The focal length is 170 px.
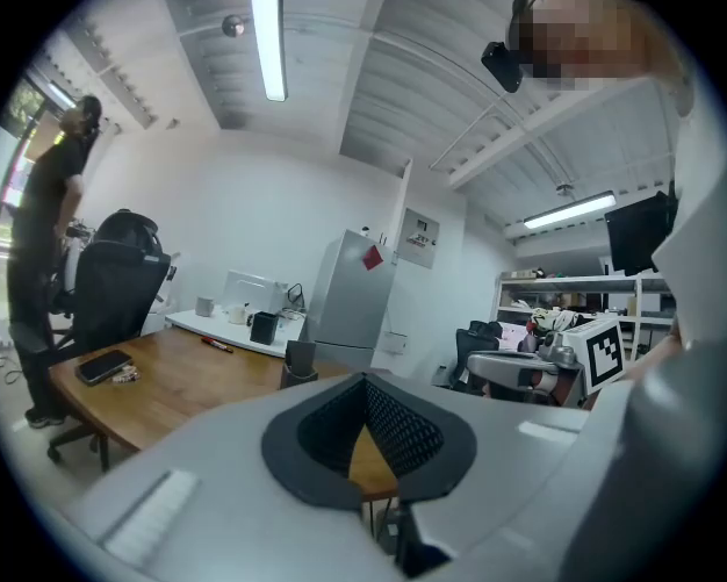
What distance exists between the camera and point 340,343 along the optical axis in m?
1.27

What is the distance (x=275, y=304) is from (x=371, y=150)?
2.22 metres

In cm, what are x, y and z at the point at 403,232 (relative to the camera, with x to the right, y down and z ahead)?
(43.5, -63.4, 182.7)

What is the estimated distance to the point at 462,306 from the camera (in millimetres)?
2290

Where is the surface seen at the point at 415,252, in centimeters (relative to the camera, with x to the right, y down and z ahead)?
(57.0, -42.5, 186.7)

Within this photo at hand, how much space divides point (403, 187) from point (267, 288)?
1925 millimetres

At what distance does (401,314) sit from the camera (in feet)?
6.00

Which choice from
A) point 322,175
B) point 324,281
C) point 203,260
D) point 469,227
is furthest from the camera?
point 469,227

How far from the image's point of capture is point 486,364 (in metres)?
0.16

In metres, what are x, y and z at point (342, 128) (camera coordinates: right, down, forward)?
(-0.233, -1.724, 1.455)

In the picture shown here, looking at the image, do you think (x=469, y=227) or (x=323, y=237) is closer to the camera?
(x=323, y=237)

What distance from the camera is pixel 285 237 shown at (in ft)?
5.73

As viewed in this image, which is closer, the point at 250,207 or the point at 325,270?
the point at 325,270

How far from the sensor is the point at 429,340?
1.94m

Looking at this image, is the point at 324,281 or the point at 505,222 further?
the point at 505,222

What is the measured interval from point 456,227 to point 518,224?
1.60m

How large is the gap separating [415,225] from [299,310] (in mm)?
1531

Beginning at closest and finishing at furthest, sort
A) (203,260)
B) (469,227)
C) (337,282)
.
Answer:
(337,282), (203,260), (469,227)

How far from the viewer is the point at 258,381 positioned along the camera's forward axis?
0.44 m

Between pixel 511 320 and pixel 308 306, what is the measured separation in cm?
303.0

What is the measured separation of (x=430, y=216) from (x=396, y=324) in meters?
1.33

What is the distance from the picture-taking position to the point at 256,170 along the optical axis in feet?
5.34

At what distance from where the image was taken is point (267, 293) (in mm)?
937
